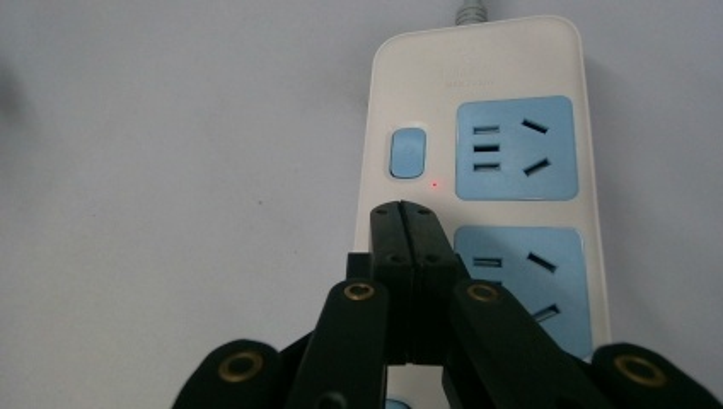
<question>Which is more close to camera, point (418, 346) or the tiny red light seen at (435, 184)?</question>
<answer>Point (418, 346)</answer>
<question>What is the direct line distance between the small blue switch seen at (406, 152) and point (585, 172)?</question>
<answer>5.2 centimeters</answer>
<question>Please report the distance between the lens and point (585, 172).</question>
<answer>10.5 centimeters</answer>
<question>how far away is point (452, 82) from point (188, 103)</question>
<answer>14.8 centimeters</answer>
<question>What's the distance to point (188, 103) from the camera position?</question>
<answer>20.2 centimeters</answer>
